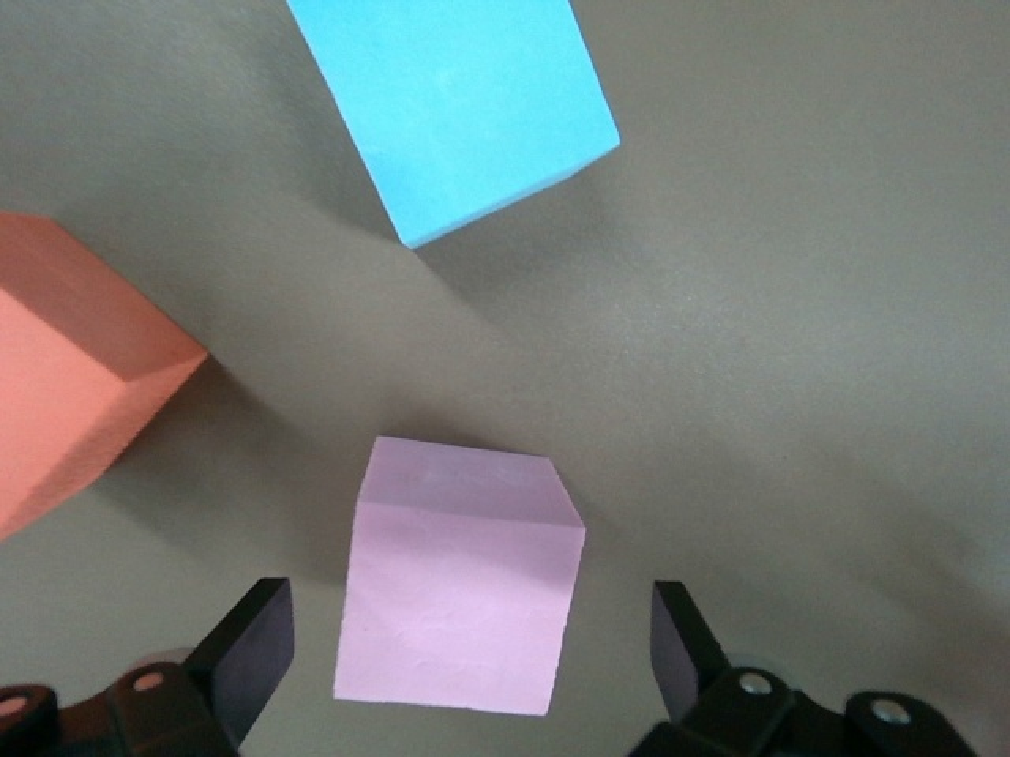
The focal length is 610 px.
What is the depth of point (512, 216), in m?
0.20
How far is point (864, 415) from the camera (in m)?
0.23
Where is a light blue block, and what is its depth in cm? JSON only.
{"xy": [471, 103], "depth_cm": 14.2}
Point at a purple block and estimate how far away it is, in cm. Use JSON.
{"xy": [467, 540], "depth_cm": 16.3}
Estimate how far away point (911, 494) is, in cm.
24.4
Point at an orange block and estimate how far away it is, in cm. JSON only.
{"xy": [92, 358], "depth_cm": 14.4}
